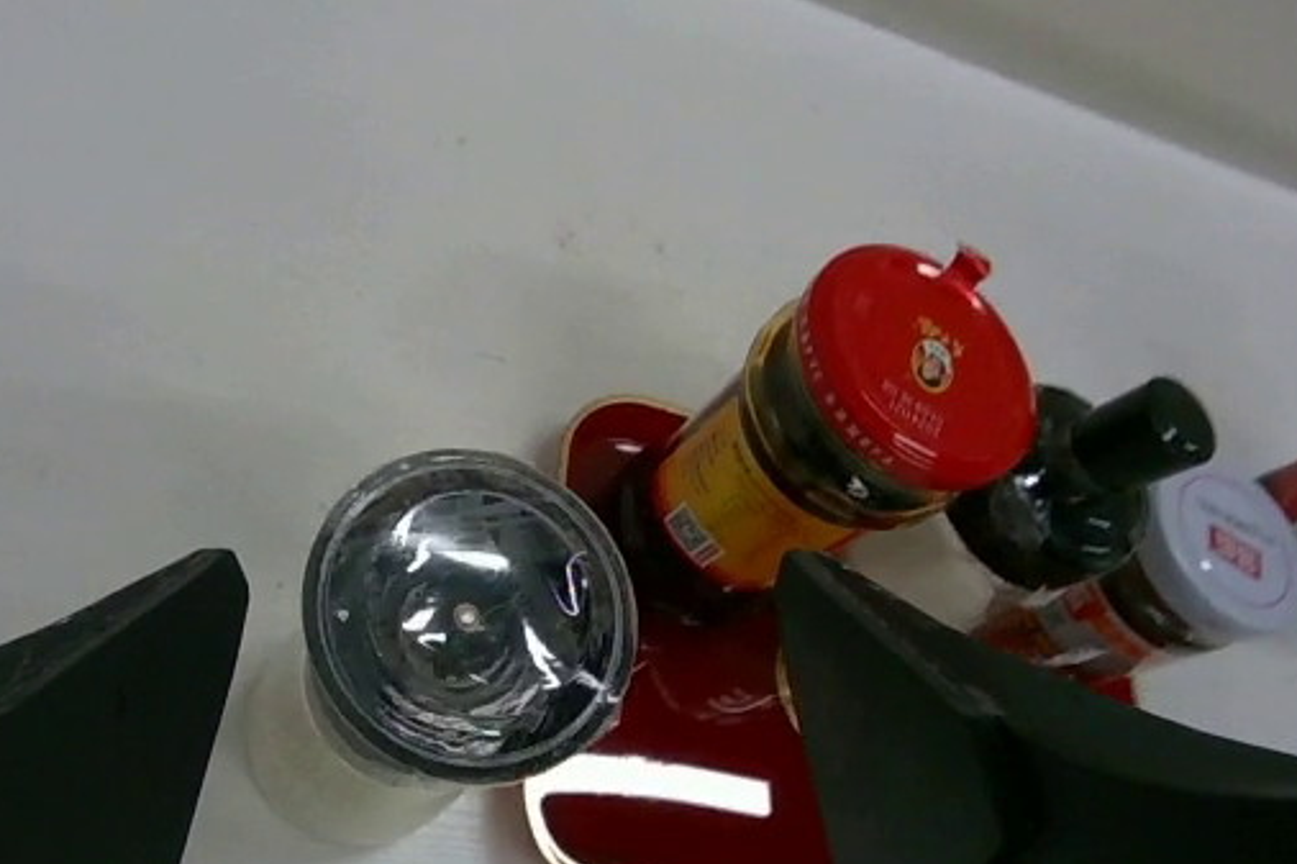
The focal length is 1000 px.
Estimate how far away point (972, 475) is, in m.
0.231
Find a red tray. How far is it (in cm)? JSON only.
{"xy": [690, 814], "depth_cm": 31.3}
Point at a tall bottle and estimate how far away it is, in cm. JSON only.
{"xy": [1059, 524], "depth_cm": 26.6}
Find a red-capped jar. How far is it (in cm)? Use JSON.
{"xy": [877, 403], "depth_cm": 22.7}
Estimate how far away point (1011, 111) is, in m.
0.555
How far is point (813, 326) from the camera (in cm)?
23.4
